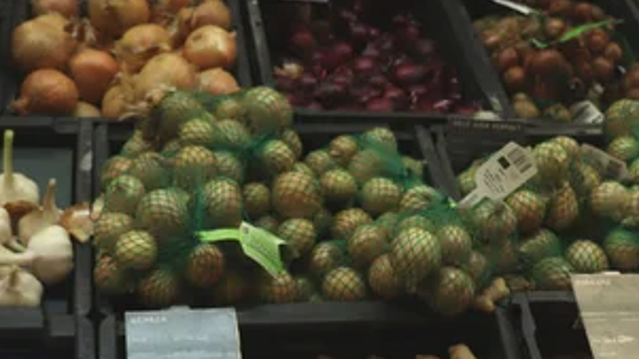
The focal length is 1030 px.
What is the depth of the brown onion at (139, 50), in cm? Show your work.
Edges: (117, 61), (167, 29)
True size ~ 16.3 cm
Size in pixels = sqrt((167 - 117)**2 + (61 - 29)**2) = 59 px
Depth = focal length * true size / size in pixels = 1030 * 16.3 / 59 = 284.6 cm
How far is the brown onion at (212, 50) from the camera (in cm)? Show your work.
Edges: (181, 47), (237, 47)
True size ~ 14.8 cm
Size in pixels = 237 - 181 = 56 px
Depth = focal length * true size / size in pixels = 1030 * 14.8 / 56 = 272.2 cm
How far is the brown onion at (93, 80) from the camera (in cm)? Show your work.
Edges: (93, 48), (93, 104)
True size ~ 14.7 cm
Size in pixels = 104 - 48 = 56 px
Depth = focal length * true size / size in pixels = 1030 * 14.7 / 56 = 270.4 cm
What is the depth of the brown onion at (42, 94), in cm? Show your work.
Edges: (13, 101), (78, 101)
True size ~ 16.1 cm
Size in pixels = 78 - 13 = 65 px
Depth = focal length * true size / size in pixels = 1030 * 16.1 / 65 = 255.1 cm
